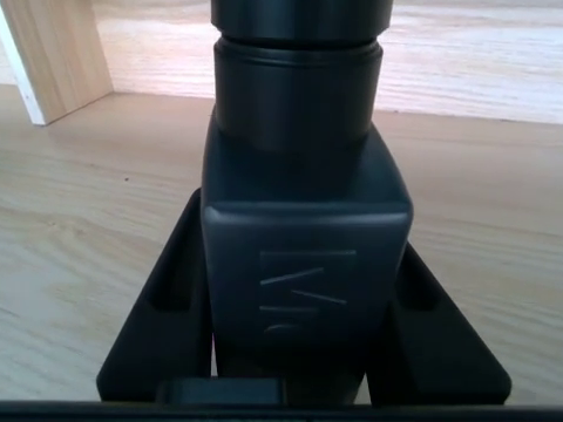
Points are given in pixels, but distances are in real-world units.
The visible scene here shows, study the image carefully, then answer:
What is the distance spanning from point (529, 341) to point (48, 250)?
227 mm

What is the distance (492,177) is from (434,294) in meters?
0.197

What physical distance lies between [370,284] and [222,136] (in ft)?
0.132

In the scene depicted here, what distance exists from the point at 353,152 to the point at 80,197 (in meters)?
0.224

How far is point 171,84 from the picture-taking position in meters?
0.401

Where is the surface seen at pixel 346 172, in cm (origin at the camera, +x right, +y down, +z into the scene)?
(1.2, -0.7, 7.1)

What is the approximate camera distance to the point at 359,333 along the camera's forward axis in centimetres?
8.1

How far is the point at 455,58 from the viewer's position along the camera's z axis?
0.311 meters

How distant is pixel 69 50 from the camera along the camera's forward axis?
359 millimetres

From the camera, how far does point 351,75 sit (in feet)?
0.221

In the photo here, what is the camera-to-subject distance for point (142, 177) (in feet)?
0.862

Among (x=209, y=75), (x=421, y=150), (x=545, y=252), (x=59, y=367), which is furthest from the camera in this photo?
(x=209, y=75)

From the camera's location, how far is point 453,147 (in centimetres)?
28.9

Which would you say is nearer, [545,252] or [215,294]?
[215,294]

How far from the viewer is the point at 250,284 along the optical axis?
2.82 inches

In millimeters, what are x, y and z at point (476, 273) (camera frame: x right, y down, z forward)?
(90, 29, 186)

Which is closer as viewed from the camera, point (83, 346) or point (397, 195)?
point (397, 195)

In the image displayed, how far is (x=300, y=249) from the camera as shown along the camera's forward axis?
6.7 centimetres

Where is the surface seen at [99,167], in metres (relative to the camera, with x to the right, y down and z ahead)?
(-0.135, -0.033, 0.279)

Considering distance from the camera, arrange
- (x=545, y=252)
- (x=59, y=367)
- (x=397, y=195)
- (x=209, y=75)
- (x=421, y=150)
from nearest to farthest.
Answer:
(x=397, y=195) < (x=59, y=367) < (x=545, y=252) < (x=421, y=150) < (x=209, y=75)

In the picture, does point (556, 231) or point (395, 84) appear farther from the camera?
point (395, 84)

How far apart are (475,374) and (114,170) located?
0.261 metres

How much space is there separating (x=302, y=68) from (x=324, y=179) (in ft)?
0.063
